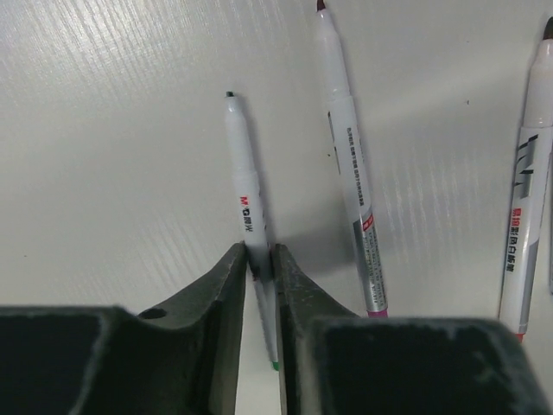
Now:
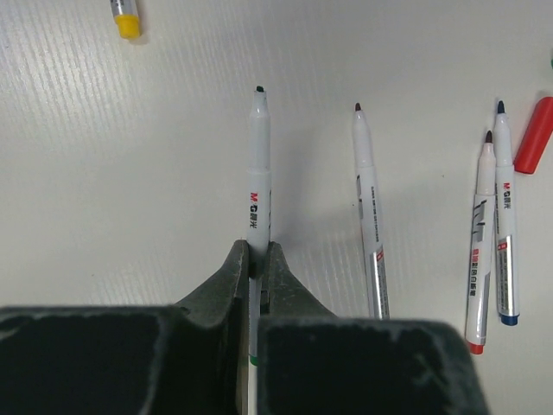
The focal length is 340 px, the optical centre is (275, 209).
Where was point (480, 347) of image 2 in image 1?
[520, 335]
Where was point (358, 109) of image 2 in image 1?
[321, 7]
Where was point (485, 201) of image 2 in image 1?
[535, 137]
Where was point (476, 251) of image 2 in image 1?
[518, 211]
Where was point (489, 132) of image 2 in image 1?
[550, 21]
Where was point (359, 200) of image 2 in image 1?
[334, 148]
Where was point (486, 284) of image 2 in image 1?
[532, 256]
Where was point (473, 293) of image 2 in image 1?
[510, 268]
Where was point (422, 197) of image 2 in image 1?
[432, 137]
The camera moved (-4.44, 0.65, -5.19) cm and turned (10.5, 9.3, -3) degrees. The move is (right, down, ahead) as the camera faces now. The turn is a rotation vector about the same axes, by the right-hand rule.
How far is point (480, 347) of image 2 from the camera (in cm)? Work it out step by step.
In image 1: (520, 335)
Lens distortion: small
With the camera's turn undone = (520, 335) rotated by (-10.5, -9.3, 3) degrees = (453, 407)
Disparity in y = 407 − 347 = 60 px
Pixels from centre = 407 − 209 = 198 px
Depth = (focal length × move down − pixels from centre × move ahead) ÷ disparity = (340 × 0.65 − 198 × (-5.19)) ÷ 60 = (221 − (-1027.62)) ÷ 60 = 1248.62 ÷ 60 = 20.8 cm
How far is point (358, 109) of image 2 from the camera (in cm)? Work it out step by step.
In image 1: (321, 7)
Lens distortion: small
With the camera's turn undone = (321, 7) rotated by (-10.5, -9.3, 3) degrees = (272, 86)
Disparity in x = 272 − 358 = -86 px
Pixels from centre = 272 − 275 = -3 px
Depth = (focal length × move right − pixels from centre × move ahead) ÷ disparity = (340 × (-4.44) − (-3) × (-5.19)) ÷ (-86) = (-1509.6 − 15.57) ÷ (-86) = -1525.17 ÷ (-86) = 17.7 cm
